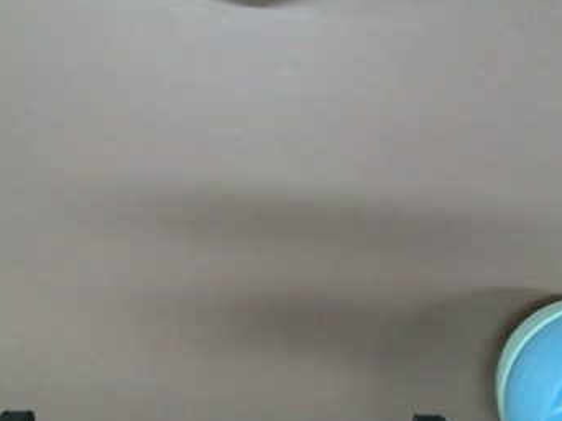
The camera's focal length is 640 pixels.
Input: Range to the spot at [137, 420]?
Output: around 0.495 m
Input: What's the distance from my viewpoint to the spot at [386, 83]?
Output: around 0.451 m
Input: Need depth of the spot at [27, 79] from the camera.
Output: around 0.444 m
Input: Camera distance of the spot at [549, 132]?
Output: around 0.460 m
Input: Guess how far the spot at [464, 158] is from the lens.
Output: around 0.463 m
